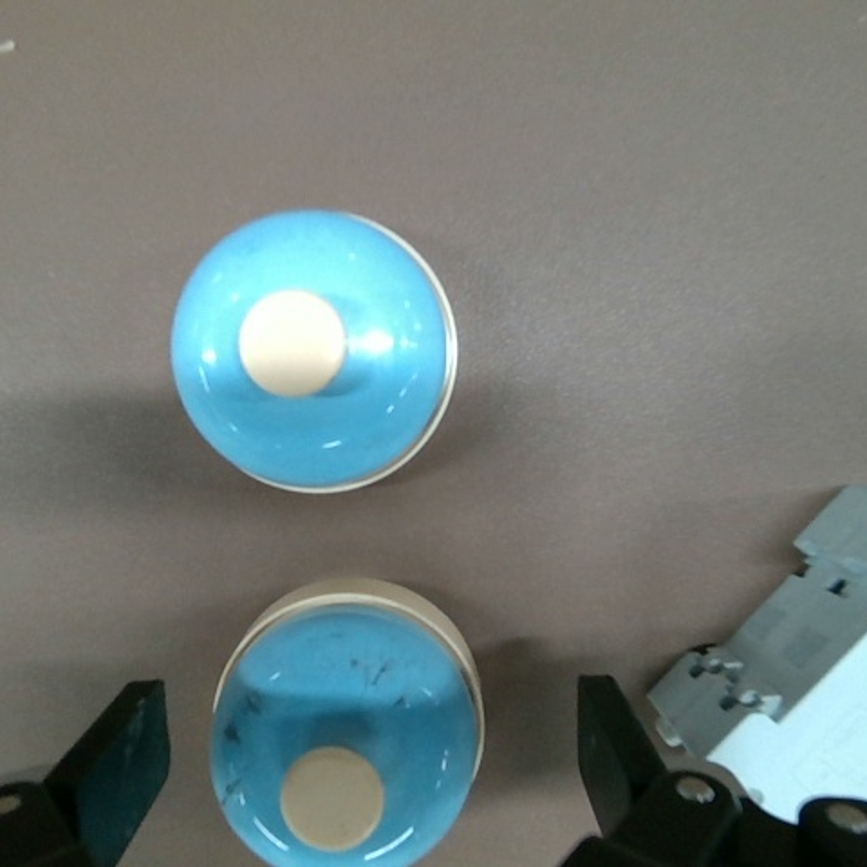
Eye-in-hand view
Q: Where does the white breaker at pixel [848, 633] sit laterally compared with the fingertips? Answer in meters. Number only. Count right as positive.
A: +0.098
